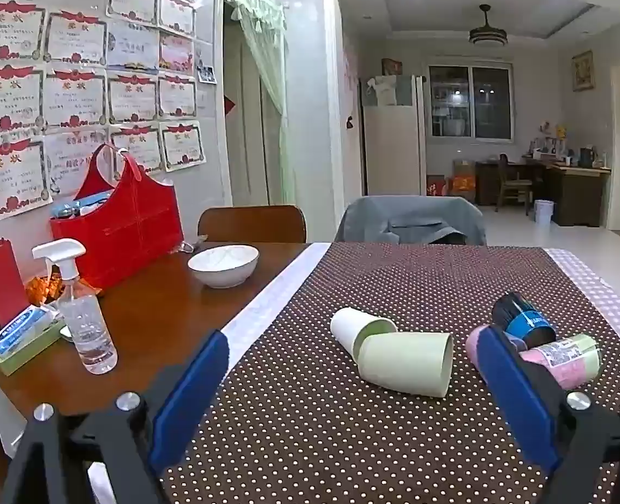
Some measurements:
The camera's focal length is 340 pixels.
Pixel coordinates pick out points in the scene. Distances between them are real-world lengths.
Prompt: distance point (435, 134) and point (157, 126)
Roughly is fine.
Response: 4.5 meters

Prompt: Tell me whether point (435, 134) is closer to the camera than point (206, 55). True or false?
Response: false

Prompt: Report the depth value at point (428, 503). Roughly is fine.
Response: 0.2 meters

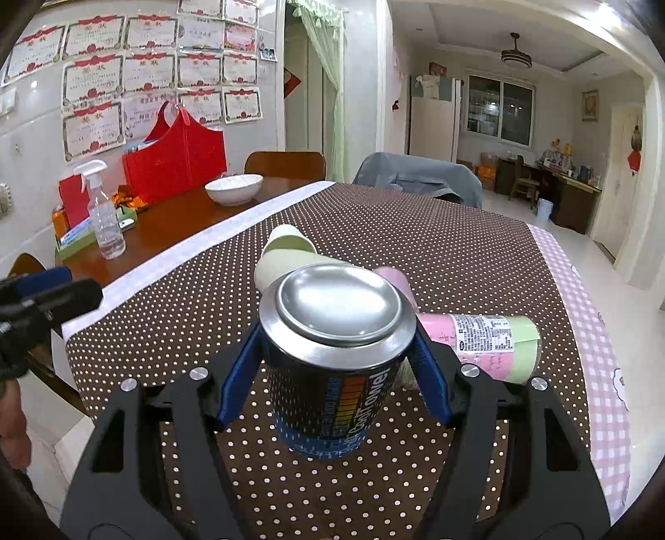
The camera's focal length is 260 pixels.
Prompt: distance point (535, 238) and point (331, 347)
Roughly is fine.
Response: 0.6 meters

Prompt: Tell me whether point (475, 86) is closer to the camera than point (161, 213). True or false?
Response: false

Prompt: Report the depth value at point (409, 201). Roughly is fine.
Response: 0.7 meters

